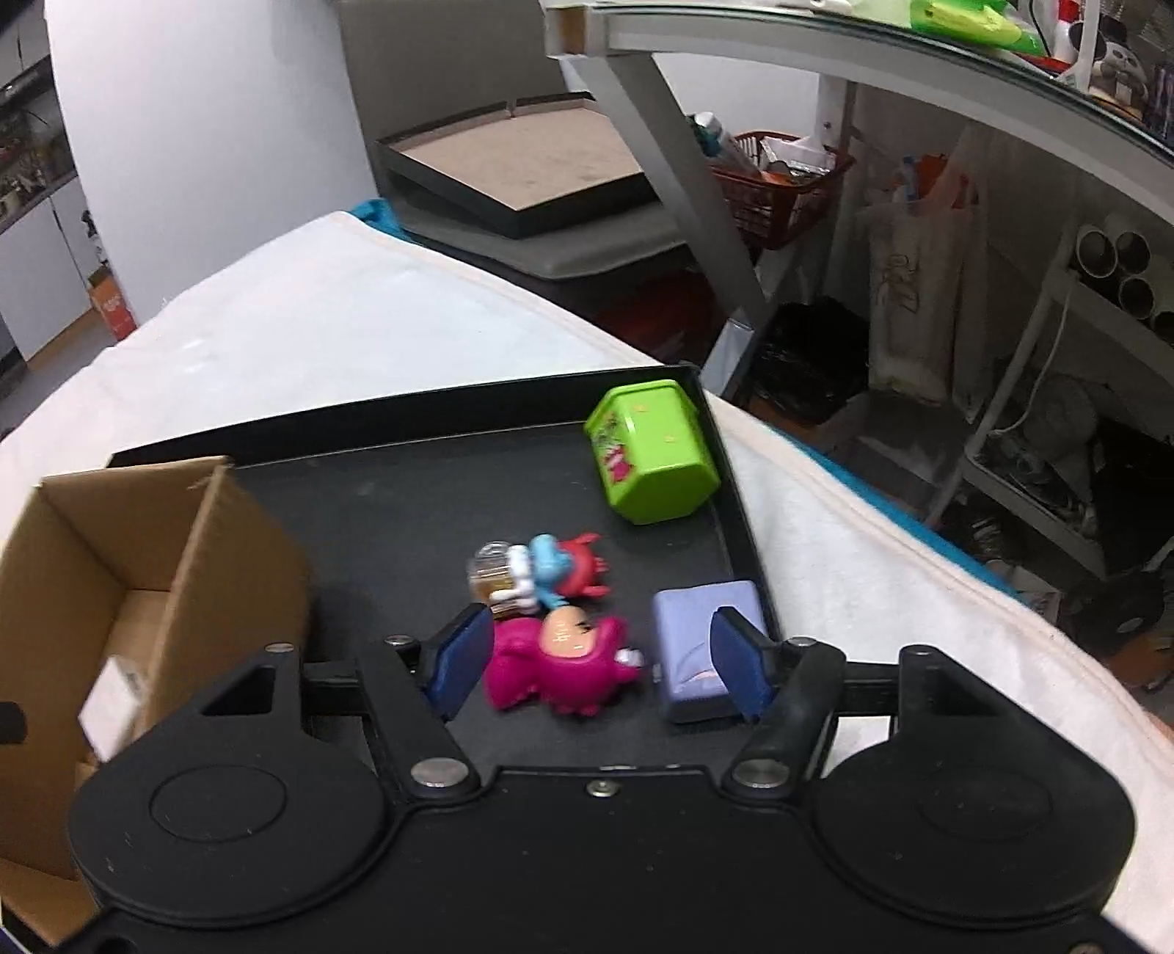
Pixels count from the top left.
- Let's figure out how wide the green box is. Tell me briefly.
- 4.9 cm, roughly.
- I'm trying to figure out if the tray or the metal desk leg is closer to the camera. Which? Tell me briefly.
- The nearer one is the tray.
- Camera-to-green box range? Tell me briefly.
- Around 22.7 cm.
